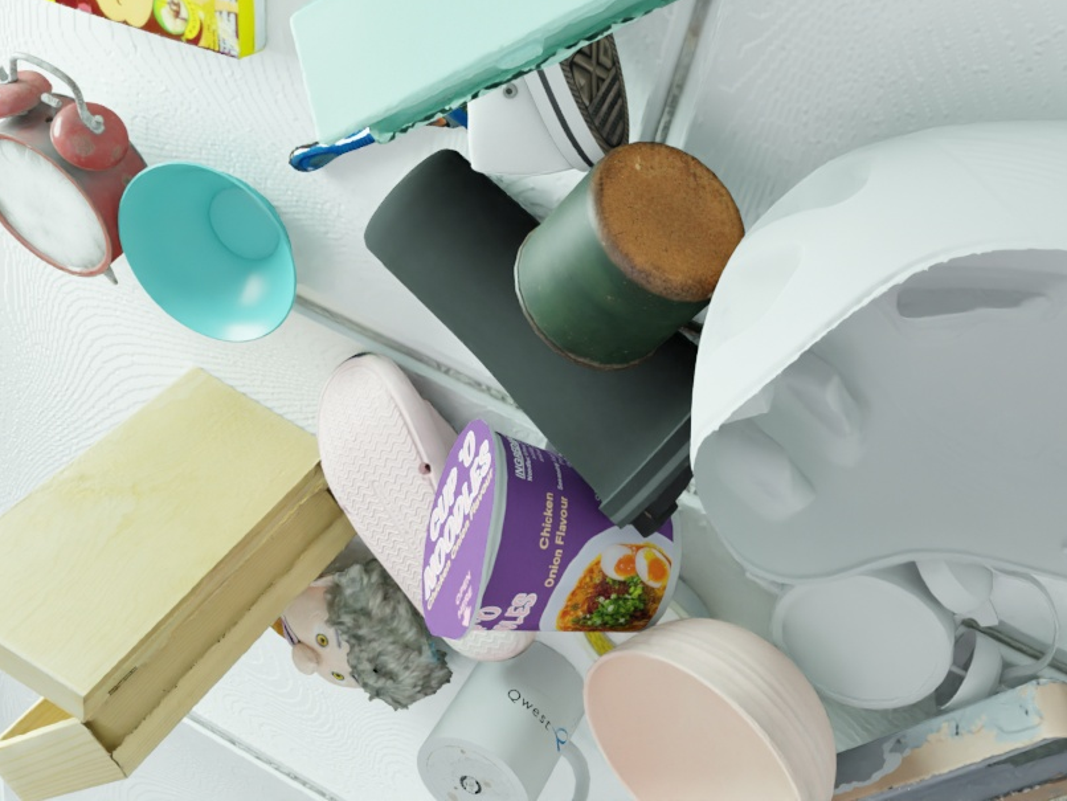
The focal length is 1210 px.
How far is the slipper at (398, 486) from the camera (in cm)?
78.7
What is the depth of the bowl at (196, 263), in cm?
74.8
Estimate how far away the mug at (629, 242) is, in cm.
57.2
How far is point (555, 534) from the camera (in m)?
0.63
